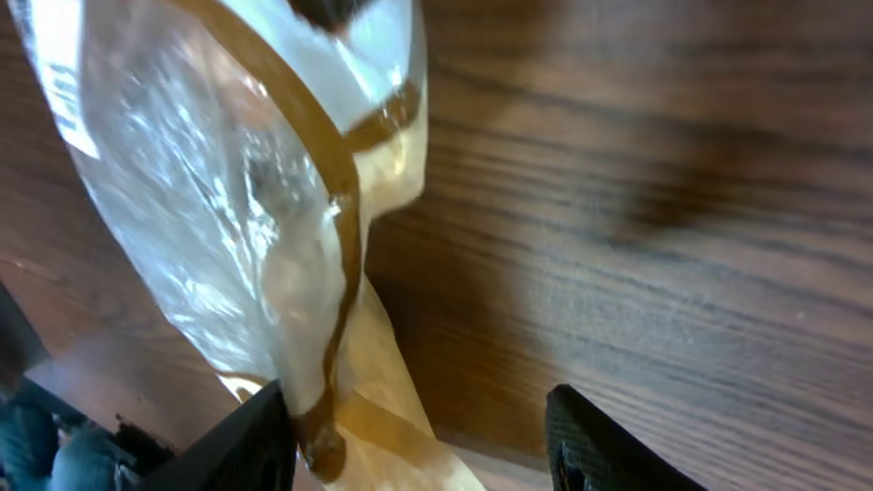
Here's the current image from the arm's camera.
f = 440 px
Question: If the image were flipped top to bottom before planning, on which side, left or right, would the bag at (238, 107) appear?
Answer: left

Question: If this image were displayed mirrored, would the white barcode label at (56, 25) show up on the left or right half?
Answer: right

